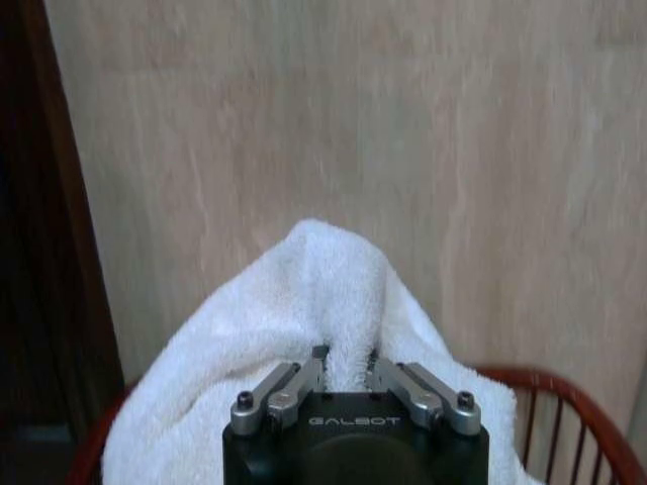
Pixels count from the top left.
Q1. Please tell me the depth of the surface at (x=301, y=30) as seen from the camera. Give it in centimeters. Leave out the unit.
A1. 24.6

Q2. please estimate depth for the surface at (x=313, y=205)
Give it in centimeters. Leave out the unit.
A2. 27.9

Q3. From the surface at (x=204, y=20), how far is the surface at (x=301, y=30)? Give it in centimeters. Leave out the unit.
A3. 7.3

